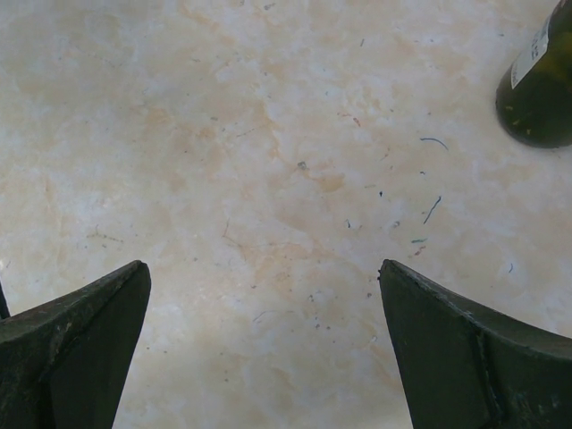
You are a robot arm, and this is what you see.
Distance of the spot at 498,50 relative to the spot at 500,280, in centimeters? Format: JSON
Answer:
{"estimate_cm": 18.3}
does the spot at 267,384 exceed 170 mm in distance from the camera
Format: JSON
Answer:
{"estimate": true}
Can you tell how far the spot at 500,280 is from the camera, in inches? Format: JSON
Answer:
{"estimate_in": 10.7}
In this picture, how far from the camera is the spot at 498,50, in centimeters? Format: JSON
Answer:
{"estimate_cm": 31.3}
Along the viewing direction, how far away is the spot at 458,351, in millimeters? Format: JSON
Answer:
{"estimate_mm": 90}
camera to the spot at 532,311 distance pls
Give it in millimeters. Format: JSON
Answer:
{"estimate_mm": 265}
